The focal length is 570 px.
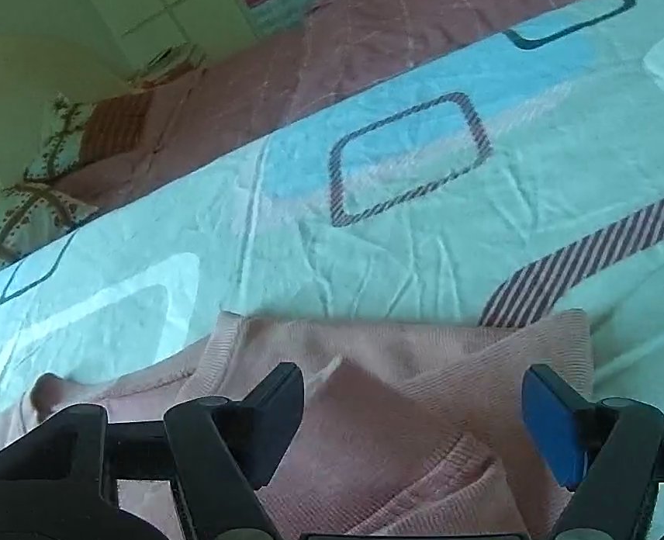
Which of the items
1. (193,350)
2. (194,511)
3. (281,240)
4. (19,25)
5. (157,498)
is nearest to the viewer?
(194,511)

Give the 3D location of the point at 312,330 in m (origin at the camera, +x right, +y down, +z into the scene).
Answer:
(-0.010, 0.030, 0.286)

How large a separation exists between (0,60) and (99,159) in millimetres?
553

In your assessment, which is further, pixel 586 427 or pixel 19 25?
pixel 19 25

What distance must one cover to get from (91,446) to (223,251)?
12.52 inches

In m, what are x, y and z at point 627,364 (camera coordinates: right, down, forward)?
(0.110, 0.037, 0.198)

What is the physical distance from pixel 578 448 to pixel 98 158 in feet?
5.577

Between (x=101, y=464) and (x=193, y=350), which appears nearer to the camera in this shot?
(x=101, y=464)

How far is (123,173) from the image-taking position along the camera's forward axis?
1.513 m

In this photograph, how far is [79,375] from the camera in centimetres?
38.2

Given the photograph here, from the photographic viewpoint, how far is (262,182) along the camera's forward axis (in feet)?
1.419

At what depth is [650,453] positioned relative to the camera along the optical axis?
72 millimetres

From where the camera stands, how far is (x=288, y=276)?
0.338m

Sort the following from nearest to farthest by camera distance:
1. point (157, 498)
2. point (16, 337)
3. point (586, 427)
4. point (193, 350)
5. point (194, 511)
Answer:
1. point (194, 511)
2. point (586, 427)
3. point (157, 498)
4. point (193, 350)
5. point (16, 337)

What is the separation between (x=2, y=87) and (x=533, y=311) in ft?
6.162

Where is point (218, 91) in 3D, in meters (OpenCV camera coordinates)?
(-0.353, -0.531, 1.676)

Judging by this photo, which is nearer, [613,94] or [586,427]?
[586,427]

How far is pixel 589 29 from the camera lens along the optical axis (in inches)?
14.71

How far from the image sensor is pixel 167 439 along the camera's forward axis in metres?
0.087

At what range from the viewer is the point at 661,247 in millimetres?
222

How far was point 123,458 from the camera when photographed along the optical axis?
0.089m

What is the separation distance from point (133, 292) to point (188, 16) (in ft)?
7.231

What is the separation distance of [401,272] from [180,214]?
9.51 inches
